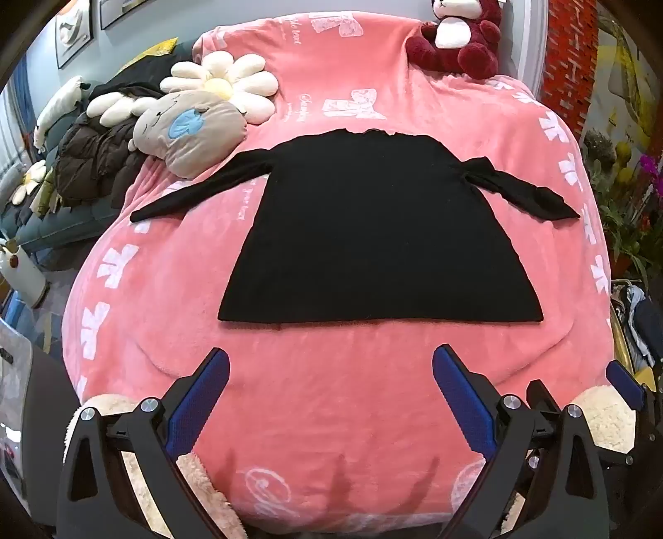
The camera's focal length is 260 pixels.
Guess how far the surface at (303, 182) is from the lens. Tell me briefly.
About 41.7 centimeters.
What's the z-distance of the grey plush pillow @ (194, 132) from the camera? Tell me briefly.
Roughly 54.7 centimeters from the viewpoint.
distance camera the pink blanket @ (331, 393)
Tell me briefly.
Roughly 23.3 centimeters.
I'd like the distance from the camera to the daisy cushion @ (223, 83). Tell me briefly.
77.1 centimeters or so.
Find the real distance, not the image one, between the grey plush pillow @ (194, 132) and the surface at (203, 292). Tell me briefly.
It comes to 52.2 centimeters.
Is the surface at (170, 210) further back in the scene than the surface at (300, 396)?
Yes
